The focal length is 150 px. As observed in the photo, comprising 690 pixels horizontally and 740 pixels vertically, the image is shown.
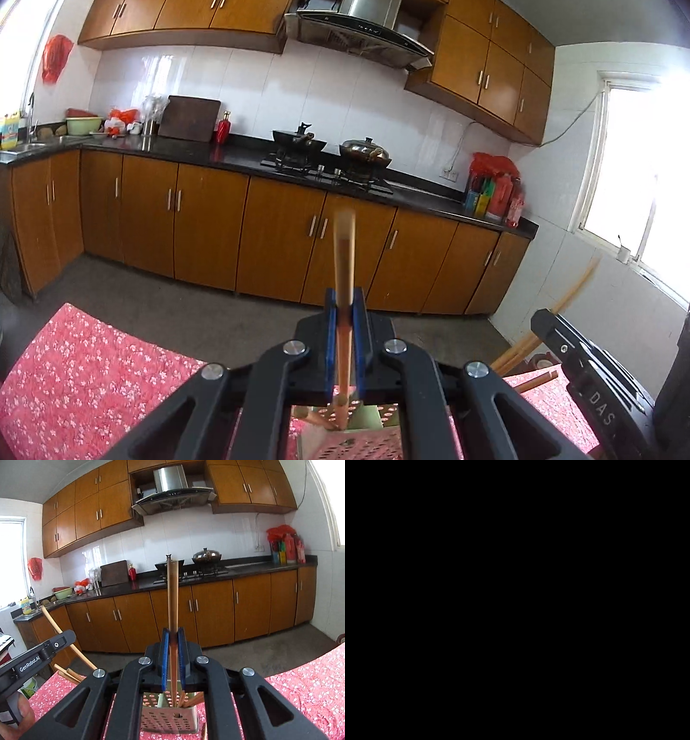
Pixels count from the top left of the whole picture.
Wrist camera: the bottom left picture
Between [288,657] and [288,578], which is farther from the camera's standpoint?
[288,578]

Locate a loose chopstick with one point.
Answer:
[204,736]

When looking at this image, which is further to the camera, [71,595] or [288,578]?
[71,595]

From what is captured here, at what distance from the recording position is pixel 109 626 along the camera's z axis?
1.535 m

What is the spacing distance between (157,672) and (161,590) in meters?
1.298

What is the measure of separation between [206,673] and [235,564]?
1.940 m

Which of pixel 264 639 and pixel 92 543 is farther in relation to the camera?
pixel 92 543

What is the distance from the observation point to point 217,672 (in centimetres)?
6.7

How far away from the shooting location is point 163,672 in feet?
0.241

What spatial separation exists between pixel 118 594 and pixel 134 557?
2.282 ft

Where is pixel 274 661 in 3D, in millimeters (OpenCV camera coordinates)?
(959, 584, 1054)

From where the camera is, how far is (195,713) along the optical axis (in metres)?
0.198

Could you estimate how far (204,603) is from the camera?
135.9 cm

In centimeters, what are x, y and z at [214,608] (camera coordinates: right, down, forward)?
(39.7, 8.5, 136.6)

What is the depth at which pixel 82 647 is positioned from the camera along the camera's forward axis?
1.714 meters

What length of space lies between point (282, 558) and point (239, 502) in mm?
886

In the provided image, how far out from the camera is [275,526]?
1540mm

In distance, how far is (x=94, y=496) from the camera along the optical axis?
1.318 meters
